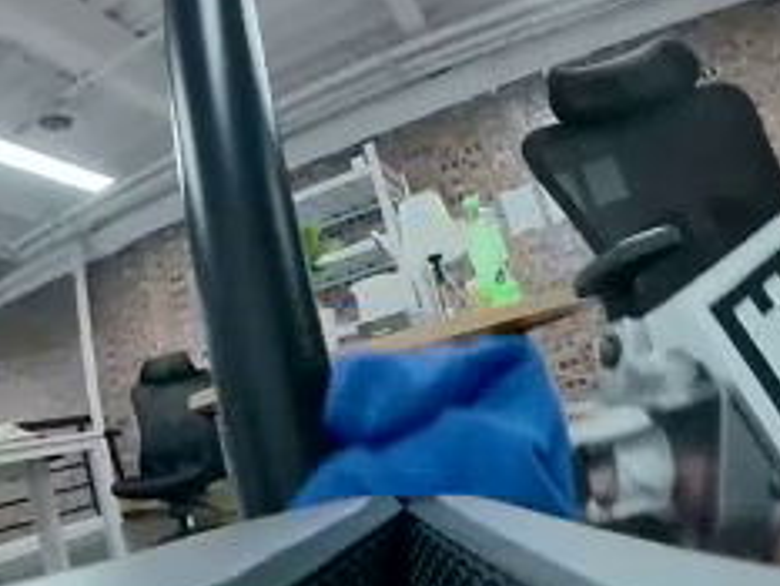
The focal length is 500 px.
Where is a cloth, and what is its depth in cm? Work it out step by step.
Pixel: (390, 396)
Endpoints: (327, 417), (564, 429)
Size in the image = √((564 − 327)² + (429 − 417)²) = 237 px
Physical size ≈ 8.3 cm
Depth = focal length × physical size / size in the image = 500 × 8.3 / 237 = 17.5 cm
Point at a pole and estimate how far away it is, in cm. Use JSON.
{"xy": [262, 343], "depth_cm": 18.6}
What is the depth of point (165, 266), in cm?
406.0
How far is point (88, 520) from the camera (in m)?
3.54
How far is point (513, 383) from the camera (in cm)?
17.1
